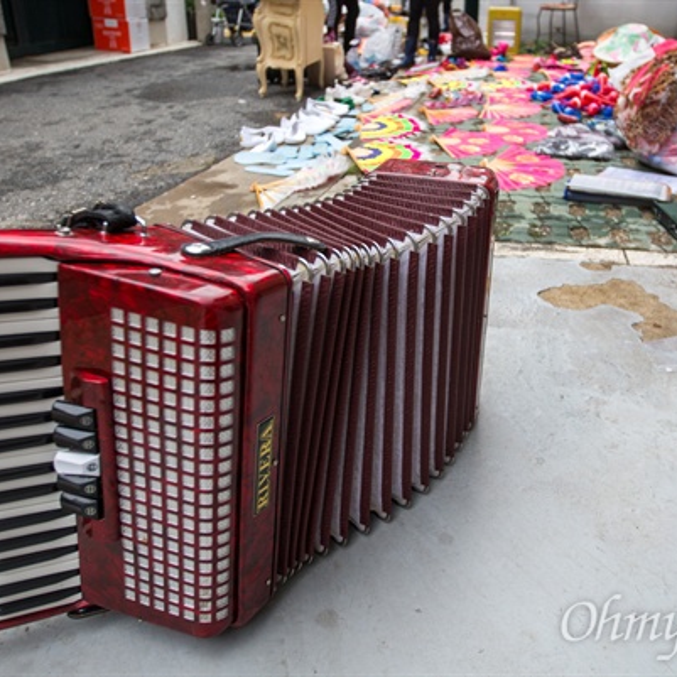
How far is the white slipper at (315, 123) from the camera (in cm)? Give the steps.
Edges: (297, 121), (335, 123)
Actual span parallel to the image plane ≈ 30.3 cm
Span in pixels = √((335 - 297)² + (123 - 121)²) = 38 px
Focal length ≈ 720 px
Distance from the camera = focal length × actual span / span in pixels = 720 × 30.3 / 38 = 574.1 cm
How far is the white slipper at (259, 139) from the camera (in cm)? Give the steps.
Edges: (239, 137), (284, 136)
Actual span parallel to the image plane ≈ 34.2 cm
Span in pixels = √((284 - 239)² + (137 - 136)²) = 45 px
Distance from the camera = focal length × actual span / span in pixels = 720 × 34.2 / 45 = 547.2 cm
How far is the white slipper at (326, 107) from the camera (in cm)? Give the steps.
Edges: (305, 105), (349, 110)
Actual span parallel to the image plane ≈ 38.0 cm
Span in pixels = √((349 - 305)² + (110 - 105)²) = 44 px
Distance from the camera = focal length × actual span / span in pixels = 720 × 38.0 / 44 = 621.8 cm
